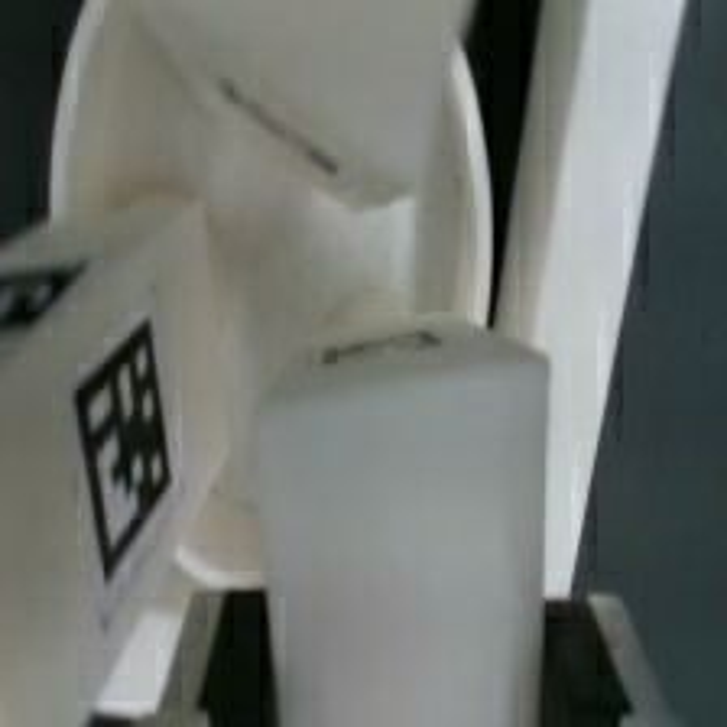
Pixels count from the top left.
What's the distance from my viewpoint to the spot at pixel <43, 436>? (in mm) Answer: 78
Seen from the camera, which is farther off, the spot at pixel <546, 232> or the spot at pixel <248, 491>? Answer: spot at pixel <248, 491>
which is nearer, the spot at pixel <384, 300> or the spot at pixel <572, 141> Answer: spot at pixel <572, 141>
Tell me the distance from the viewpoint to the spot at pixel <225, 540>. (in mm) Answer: 145
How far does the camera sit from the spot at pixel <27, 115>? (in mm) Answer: 141
